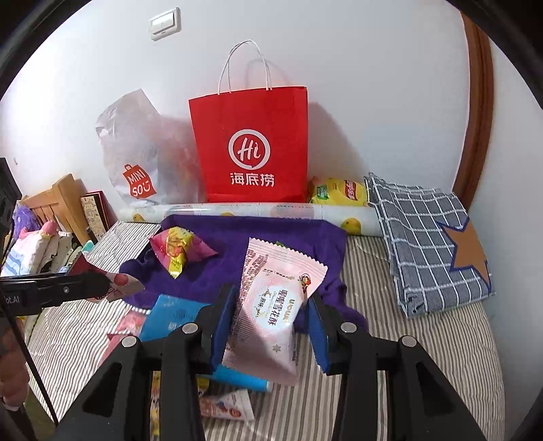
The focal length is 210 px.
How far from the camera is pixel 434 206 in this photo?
1.194 ft

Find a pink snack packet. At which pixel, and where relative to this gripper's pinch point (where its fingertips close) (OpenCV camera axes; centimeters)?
[268, 305], offset (-0.1, -0.2, -3.1)

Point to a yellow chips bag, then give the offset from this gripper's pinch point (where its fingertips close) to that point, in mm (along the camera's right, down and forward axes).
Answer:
[339,192], offset (163, -137, 323)

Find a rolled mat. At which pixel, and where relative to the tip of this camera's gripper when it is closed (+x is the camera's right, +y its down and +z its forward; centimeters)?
(272, 210), offset (0.6, -8.5, 27.4)

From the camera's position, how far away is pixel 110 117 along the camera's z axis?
0.938 feet

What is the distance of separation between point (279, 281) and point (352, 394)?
0.07 meters

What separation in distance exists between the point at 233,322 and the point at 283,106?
13.32 inches

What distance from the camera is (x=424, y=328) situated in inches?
8.89

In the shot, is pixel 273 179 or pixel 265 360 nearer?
pixel 265 360

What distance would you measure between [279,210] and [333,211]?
0.10 meters

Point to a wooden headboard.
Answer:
(54, 200)

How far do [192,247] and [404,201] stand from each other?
1.432 ft

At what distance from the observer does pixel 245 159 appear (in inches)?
15.54

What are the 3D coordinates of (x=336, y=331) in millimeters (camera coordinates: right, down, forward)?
(28, 40, 77)

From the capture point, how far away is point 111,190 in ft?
2.13

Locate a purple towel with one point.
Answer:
(258, 234)

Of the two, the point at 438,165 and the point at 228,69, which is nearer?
the point at 228,69

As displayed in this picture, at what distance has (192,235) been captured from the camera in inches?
13.09

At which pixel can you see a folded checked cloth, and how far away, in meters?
(424,244), 0.309 meters

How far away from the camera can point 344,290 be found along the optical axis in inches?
10.70

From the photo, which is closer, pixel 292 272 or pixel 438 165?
pixel 292 272

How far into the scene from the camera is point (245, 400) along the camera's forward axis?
163 millimetres

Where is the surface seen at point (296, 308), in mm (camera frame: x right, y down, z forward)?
(13, 35, 97)
